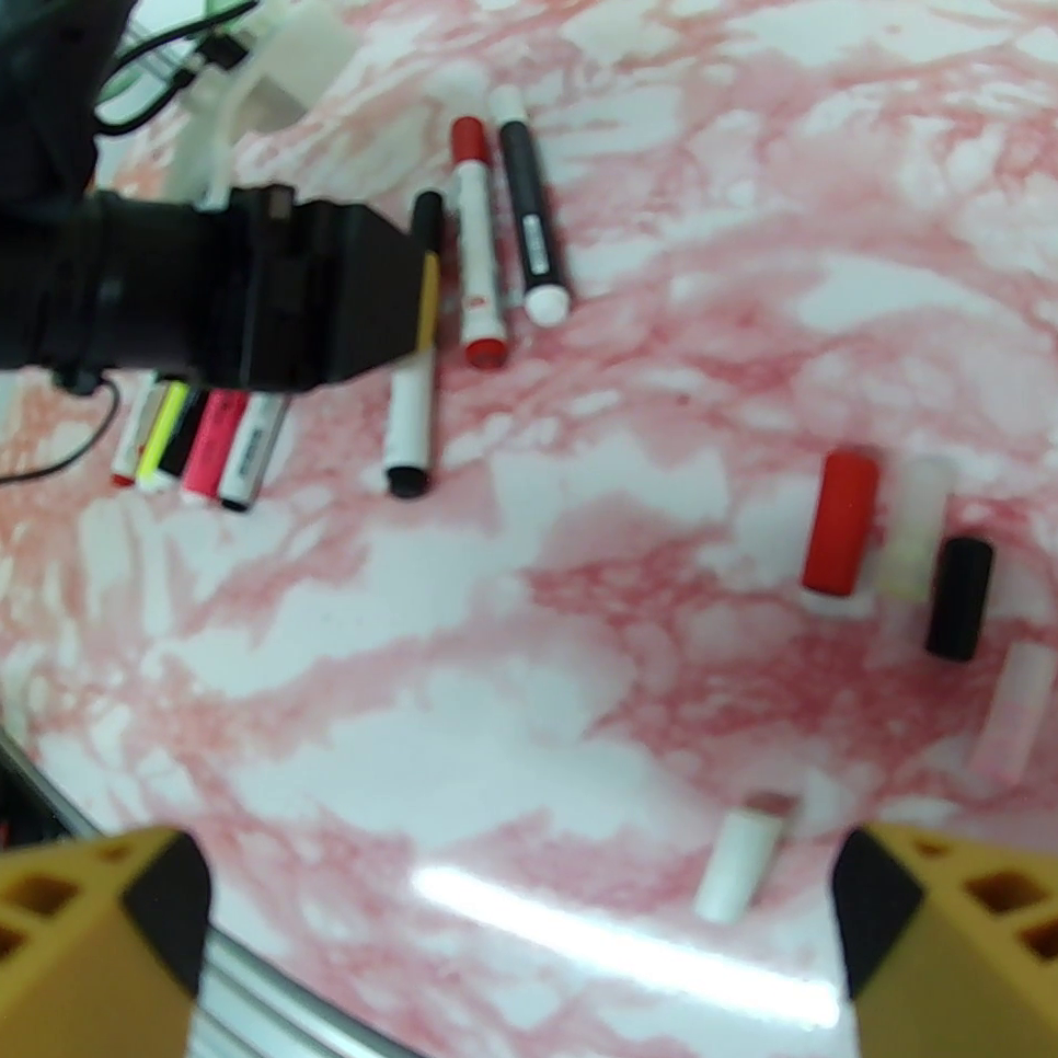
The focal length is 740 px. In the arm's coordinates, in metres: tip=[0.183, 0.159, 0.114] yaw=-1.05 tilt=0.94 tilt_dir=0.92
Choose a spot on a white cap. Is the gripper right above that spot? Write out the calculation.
White cap: at (737, 866)
Spot straight below the gripper: (718, 837)
Offset right in the image ≈ 0.005 m
Offset up in the image ≈ -0.009 m
Image right, in the arm's axes = (cos(yaw), sin(yaw)) = (cos(-1.05), sin(-1.05)) = (0.498, -0.867)
Image up, in the arm's axes = (-sin(yaw), cos(yaw)) = (0.867, 0.498)
Move = offset right · image right + offset up · image up = 0.005 · (0.498, -0.867) + (-0.009) · (0.867, 0.498) = (-0.005, -0.009) m
Target = tip + move = (0.183, 0.159) + (-0.005, -0.009) = (0.178, 0.150) m
Distance to move = √((-0.005)² + (-0.009)²) = 0.010 m
Lined up (within 0.02 m)? 0.010 < 0.02, so yes
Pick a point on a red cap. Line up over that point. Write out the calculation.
Red cap: at (470, 138)
Spot straight below the gripper: (718, 837)
Offset right in the image ≈ -0.076 m
Offset up in the image ≈ 0.287 m
Image right, in the arm's axes = (cos(yaw), sin(yaw)) = (cos(-1.05), sin(-1.05)) = (0.498, -0.867)
Image up, in the arm's axes = (-sin(yaw), cos(yaw)) = (0.867, 0.498)
Move = offset right · image right + offset up · image up = -0.076 · (0.498, -0.867) + 0.287 · (0.867, 0.498) = (0.211, 0.209) m
Target = tip + move = (0.183, 0.159) + (0.211, 0.209) = (0.394, 0.368) m
Distance to move = √(0.211² + 0.209²) = 0.297 m
Lined up before moving (within 0.02 m)? 0.297 ≥ 0.02, so no
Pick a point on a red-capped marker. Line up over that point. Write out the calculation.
Red-capped marker: at (844, 512)
Spot straight below the gripper: (718, 837)
Offset right in the image ≈ 0.042 m
Offset up in the image ≈ 0.082 m
Image right, in the arm's axes = (cos(yaw), sin(yaw)) = (cos(-1.05), sin(-1.05)) = (0.498, -0.867)
Image up, in the arm's axes = (-sin(yaw), cos(yaw)) = (0.867, 0.498)
Move = offset right · image right + offset up · image up = 0.042 · (0.498, -0.867) + 0.082 · (0.867, 0.498) = (0.092, 0.004) m
Target = tip + move = (0.183, 0.159) + (0.092, 0.004) = (0.275, 0.163) m
Distance to move = √(0.092² + 0.004²) = 0.092 m
Lined up before moving (within 0.02 m)? 0.092 ≥ 0.02, so no
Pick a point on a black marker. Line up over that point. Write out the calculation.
Black marker: at (548, 298)
Spot straight below the gripper: (718, 837)
Offset right in the image ≈ -0.043 m
Offset up in the image ≈ 0.179 m
Image right, in the arm's axes = (cos(yaw), sin(yaw)) = (cos(-1.05), sin(-1.05)) = (0.498, -0.867)
Image up, in the arm's axes = (-sin(yaw), cos(yaw)) = (0.867, 0.498)
Move = offset right · image right + offset up · image up = -0.043 · (0.498, -0.867) + 0.179 · (0.867, 0.498) = (0.134, 0.126) m
Target = tip + move = (0.183, 0.159) + (0.134, 0.126) = (0.317, 0.285) m
Distance to move = √(0.134² + 0.126²) = 0.184 m
Lined up before moving (within 0.02 m)? 0.184 ≥ 0.02, so no
